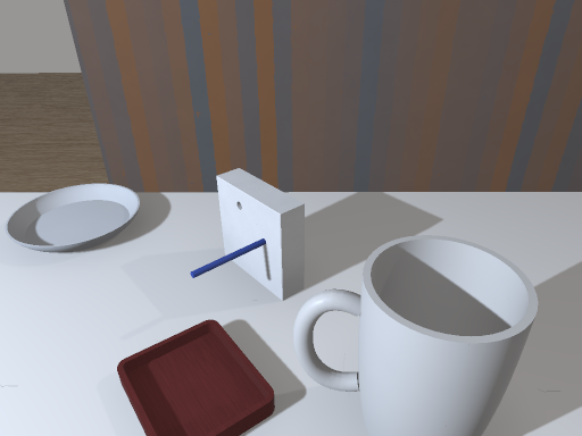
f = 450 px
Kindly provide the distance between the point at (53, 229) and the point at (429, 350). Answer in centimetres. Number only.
36

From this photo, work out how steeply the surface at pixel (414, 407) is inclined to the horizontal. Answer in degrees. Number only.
87

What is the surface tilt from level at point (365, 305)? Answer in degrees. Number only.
89

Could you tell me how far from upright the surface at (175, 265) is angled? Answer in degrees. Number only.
90

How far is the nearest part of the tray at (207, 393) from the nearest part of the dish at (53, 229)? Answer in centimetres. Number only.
13

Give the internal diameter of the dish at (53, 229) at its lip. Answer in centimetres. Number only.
11

